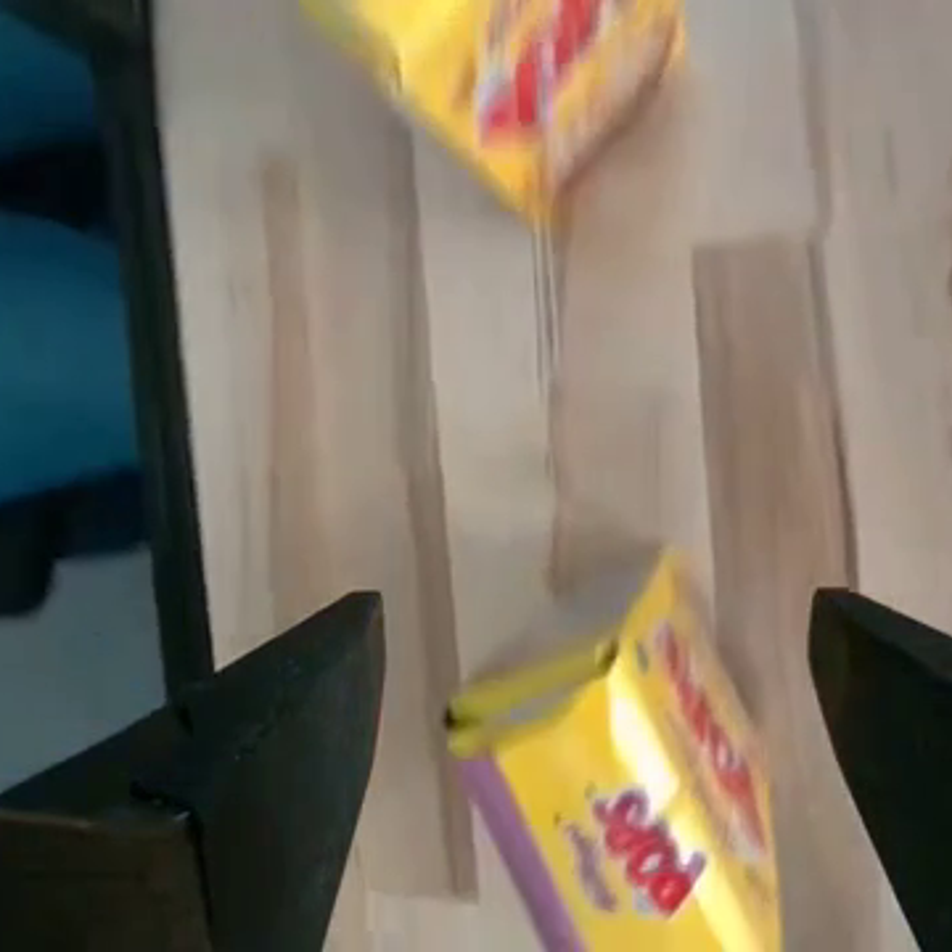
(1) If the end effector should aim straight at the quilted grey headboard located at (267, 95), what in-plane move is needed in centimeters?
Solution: Can't see any quilted grey headboard
